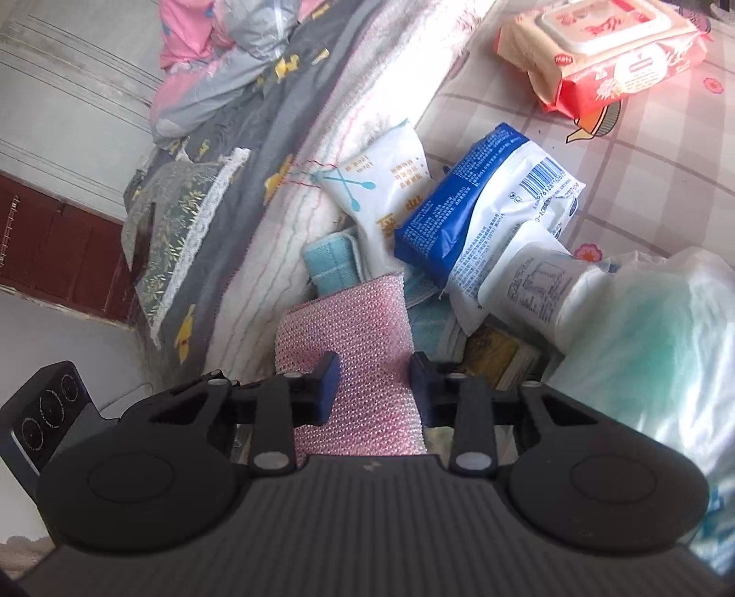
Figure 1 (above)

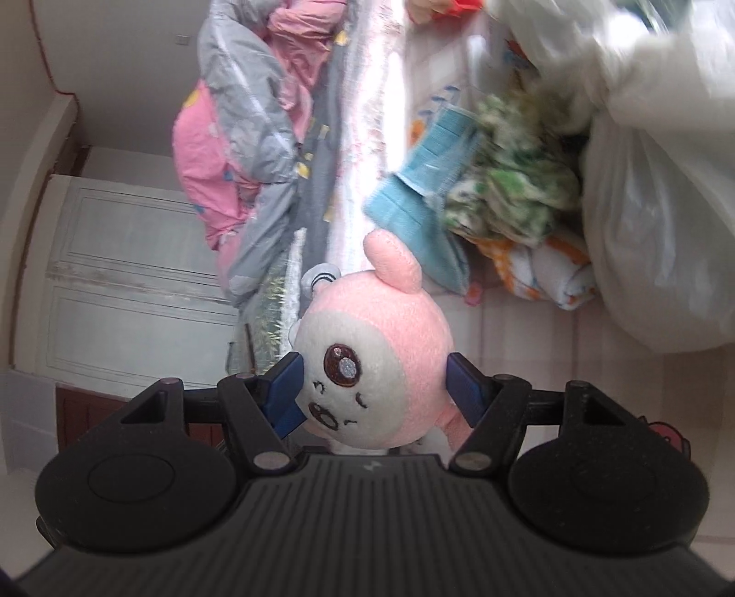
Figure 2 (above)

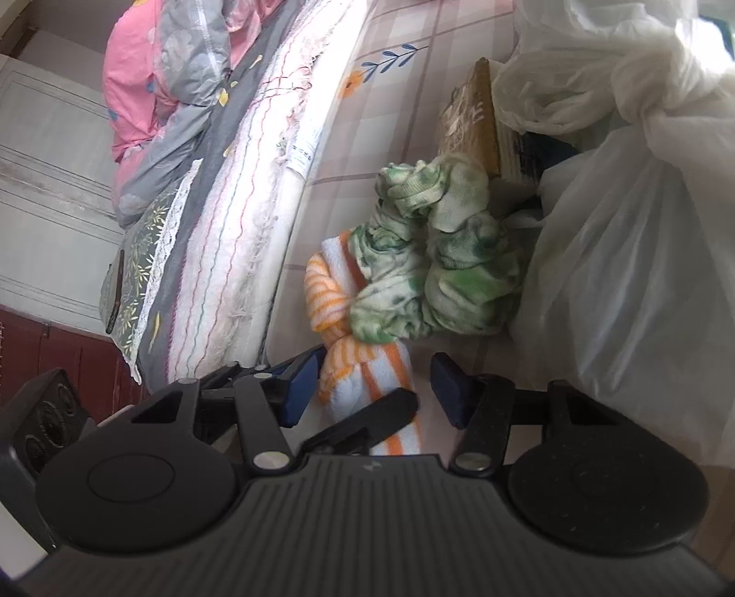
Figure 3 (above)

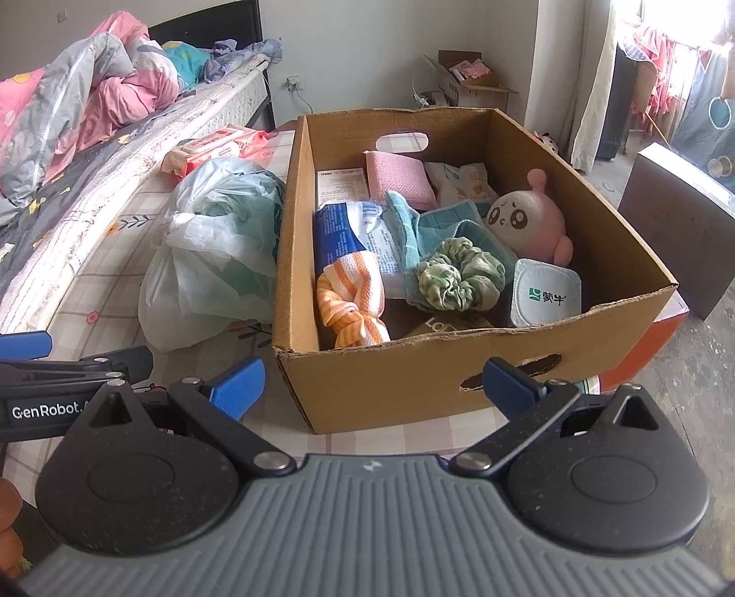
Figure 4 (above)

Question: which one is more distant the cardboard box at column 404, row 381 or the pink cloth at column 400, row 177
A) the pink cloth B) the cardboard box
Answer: A

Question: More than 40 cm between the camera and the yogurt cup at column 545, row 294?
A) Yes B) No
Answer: B

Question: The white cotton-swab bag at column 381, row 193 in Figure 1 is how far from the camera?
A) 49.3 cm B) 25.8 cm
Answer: B

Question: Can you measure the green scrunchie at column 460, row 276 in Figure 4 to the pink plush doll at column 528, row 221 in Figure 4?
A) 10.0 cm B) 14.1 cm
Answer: A

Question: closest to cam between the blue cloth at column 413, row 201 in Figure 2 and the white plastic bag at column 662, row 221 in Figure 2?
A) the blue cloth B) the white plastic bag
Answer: B

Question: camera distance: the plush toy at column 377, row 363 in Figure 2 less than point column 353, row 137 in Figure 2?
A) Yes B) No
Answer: A

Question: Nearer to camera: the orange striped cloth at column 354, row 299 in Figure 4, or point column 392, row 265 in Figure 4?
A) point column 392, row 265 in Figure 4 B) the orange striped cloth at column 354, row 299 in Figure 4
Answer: B

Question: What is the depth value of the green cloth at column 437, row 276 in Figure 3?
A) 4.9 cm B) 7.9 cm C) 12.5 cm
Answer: C

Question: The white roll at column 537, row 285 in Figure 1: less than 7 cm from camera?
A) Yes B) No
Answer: B

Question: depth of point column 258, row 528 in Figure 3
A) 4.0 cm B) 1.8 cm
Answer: A

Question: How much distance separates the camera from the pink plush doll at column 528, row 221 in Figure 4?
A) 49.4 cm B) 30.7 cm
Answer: B

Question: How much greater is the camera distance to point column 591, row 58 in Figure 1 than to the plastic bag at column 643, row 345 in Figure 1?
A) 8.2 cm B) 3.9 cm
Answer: A

